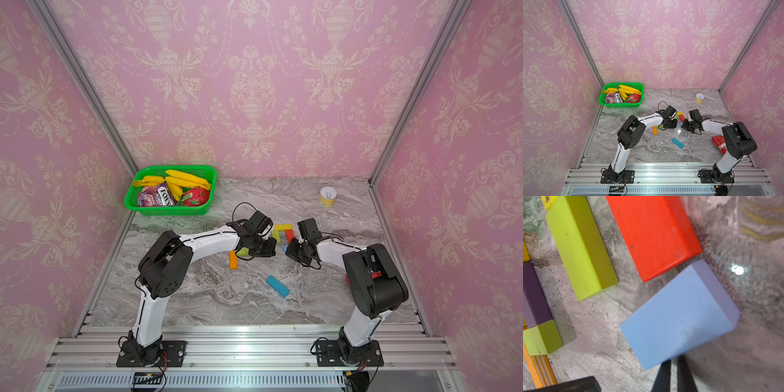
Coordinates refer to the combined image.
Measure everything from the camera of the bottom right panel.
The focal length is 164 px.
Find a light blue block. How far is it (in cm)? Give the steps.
Position in the image: (679, 314)
Opposite edges: (658, 292), (696, 346)
Apparent span = sqrt((696 - 658)^2 + (346 - 292)^2) = 66 px
Physical span: about 2.8 cm
Depth = focal length * physical span / apparent span = 164 * 2.8 / 66 = 7.0 cm
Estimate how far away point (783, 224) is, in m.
0.06
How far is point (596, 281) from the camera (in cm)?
9.9
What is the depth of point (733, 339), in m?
0.08
